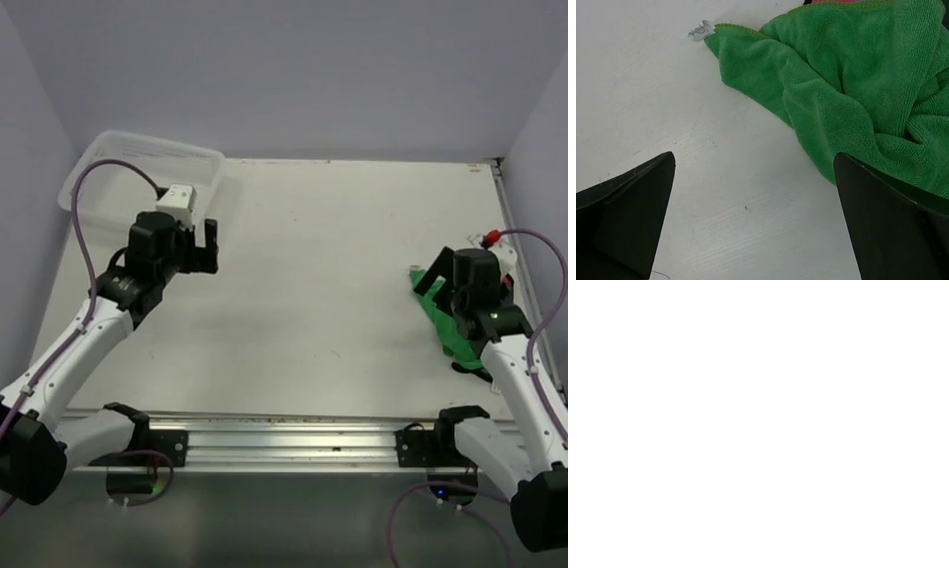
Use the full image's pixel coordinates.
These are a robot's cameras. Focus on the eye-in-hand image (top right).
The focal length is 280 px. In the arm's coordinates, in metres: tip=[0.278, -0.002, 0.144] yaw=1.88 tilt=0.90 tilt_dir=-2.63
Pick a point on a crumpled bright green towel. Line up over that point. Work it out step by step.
Crumpled bright green towel: pixel (856, 87)
Where the gripper would land: (788, 144)
Gap right in the image ≈ 0.060 m
Gap up in the image ≈ 0.048 m
Image right, in the arm's axes = (cos(yaw), sin(yaw)) = (cos(1.88), sin(1.88)) = (-0.304, 0.953)
Image up, in the arm's axes = (-sin(yaw), cos(yaw)) = (-0.953, -0.304)
Move = gap right * image right + gap up * image up = 0.060 * (-0.304, 0.953) + 0.048 * (-0.953, -0.304) = (-0.064, 0.043) m
New position = tip + move = (0.278, -0.002) + (-0.064, 0.043) = (0.214, 0.041) m
Distance to move = sqrt((-0.064)^2 + 0.043^2) = 0.077 m
Lined up before moving (within 0.02 m)? 0.077 >= 0.02, so no
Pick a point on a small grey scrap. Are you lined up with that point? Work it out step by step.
Small grey scrap: pixel (699, 30)
Where the gripper would land: (788, 144)
Gap right in the image ≈ -0.085 m
Gap up in the image ≈ 0.114 m
Image right, in the arm's axes = (cos(yaw), sin(yaw)) = (cos(1.88), sin(1.88)) = (-0.304, 0.953)
Image up, in the arm's axes = (-sin(yaw), cos(yaw)) = (-0.953, -0.304)
Move = gap right * image right + gap up * image up = -0.085 * (-0.304, 0.953) + 0.114 * (-0.953, -0.304) = (-0.083, -0.116) m
New position = tip + move = (0.278, -0.002) + (-0.083, -0.116) = (0.195, -0.118) m
Distance to move = sqrt((-0.083)^2 + (-0.116)^2) = 0.143 m
Lined up (within 0.02 m)? 0.143 >= 0.02, so no
